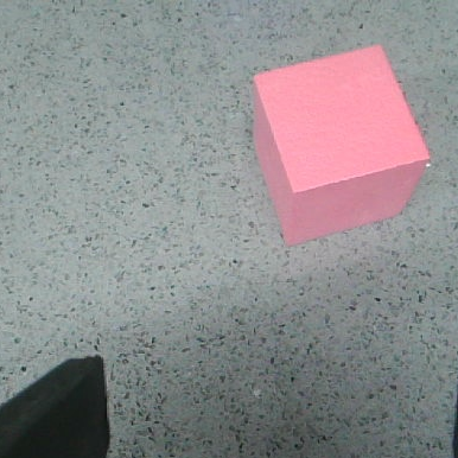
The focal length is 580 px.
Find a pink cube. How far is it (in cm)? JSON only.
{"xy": [342, 151], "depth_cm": 23.8}
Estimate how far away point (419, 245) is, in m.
0.287
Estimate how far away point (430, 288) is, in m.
0.279
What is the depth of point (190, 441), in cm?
25.2
